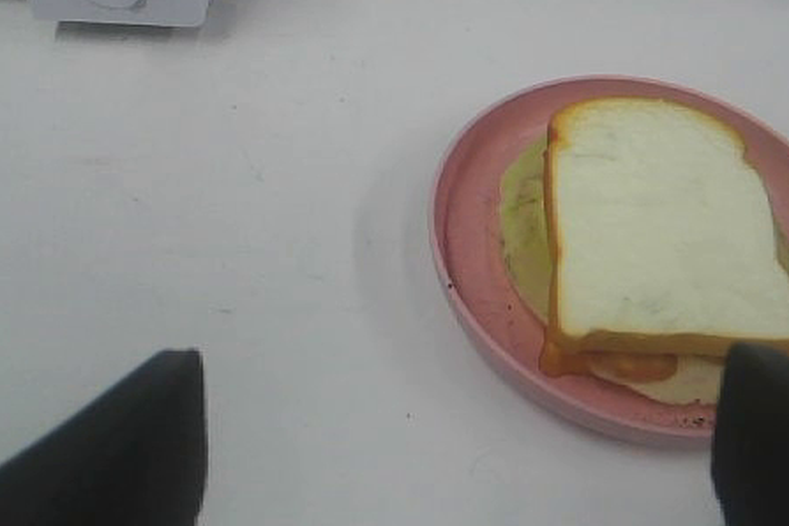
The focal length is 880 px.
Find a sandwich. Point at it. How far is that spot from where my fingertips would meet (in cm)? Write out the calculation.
Where the fingertips would meet: pixel (463, 408), depth ≈ 12.0 cm
Sandwich: pixel (648, 255), depth ≈ 37.9 cm
Ahead = object depth - fingertip depth = 37.9 - 12.0 = 25.9 cm
Right of the fingertips ≈ 8.0 cm
Down from the fingertips ≈ 0.1 cm
Straight-line distance = √(ahead² + right² + down²) = √(25.9² + 8.0² + 0.1²) = 27.1 cm
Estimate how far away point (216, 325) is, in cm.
39.9
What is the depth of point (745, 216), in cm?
39.8
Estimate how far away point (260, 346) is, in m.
0.394
